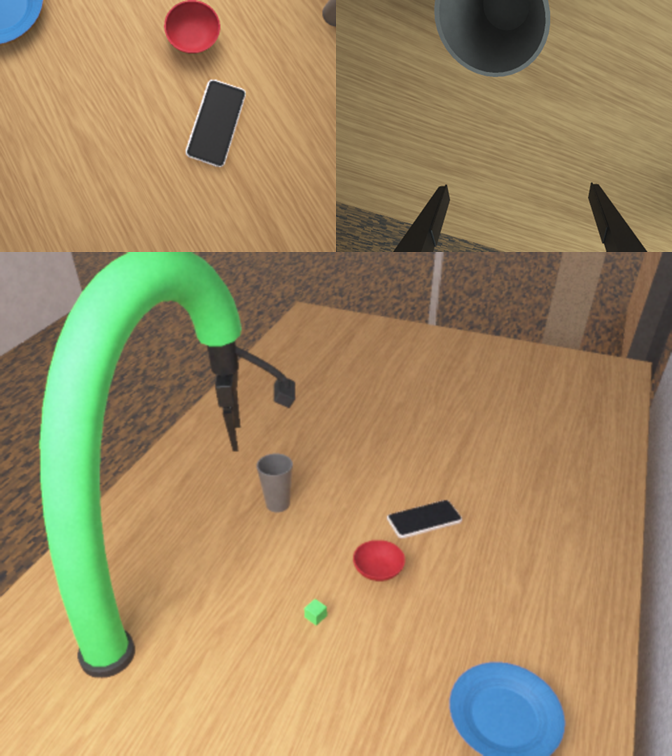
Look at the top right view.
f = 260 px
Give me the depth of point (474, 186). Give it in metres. 0.380 metres
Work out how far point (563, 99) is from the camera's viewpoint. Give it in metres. 0.299 metres
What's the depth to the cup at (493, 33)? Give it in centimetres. 24.6 centimetres
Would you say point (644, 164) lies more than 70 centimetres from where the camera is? No
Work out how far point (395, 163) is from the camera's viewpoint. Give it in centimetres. 37.0 centimetres
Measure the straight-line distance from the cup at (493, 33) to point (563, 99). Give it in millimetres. 113 millimetres
